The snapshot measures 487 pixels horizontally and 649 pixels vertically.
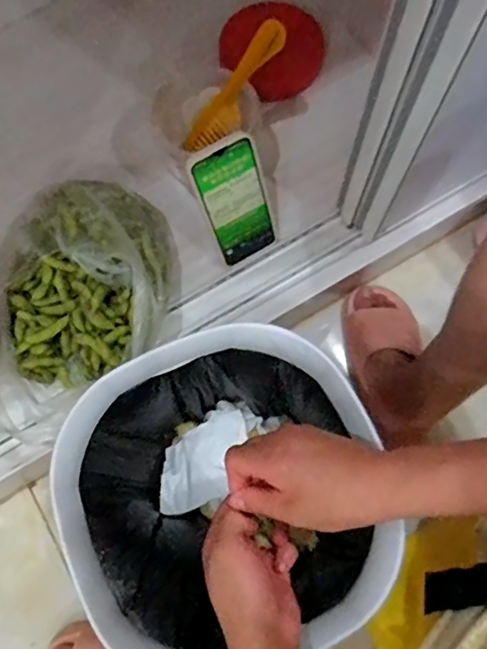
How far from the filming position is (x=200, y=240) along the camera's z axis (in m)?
0.69

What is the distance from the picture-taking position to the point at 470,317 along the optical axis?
0.49 metres

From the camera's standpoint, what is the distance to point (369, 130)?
1.772ft

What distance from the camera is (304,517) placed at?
37.4cm

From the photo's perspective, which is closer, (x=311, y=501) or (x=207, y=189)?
(x=311, y=501)

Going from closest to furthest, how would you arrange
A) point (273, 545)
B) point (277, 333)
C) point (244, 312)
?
1. point (273, 545)
2. point (277, 333)
3. point (244, 312)

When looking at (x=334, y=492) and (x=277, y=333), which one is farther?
(x=277, y=333)

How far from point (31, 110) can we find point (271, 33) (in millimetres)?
380

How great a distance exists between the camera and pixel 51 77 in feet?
2.49

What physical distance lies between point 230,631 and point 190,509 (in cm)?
23.6

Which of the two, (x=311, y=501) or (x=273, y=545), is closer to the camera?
(x=311, y=501)

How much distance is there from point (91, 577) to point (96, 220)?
38.1cm

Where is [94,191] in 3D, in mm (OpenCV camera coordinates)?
(-176, -156, 634)

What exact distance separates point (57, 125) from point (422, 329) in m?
0.58

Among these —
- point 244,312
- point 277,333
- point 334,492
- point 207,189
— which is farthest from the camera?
point 244,312

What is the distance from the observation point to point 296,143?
29.28 inches

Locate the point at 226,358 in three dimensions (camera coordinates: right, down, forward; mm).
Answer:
(-17, 33, 514)

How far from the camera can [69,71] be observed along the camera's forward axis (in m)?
0.76

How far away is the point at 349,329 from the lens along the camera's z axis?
741mm

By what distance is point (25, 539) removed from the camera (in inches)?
28.44

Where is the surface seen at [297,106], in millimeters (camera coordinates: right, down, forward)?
(74, -299, 748)

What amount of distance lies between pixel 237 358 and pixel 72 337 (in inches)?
8.99

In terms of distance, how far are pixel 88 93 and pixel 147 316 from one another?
0.38 metres
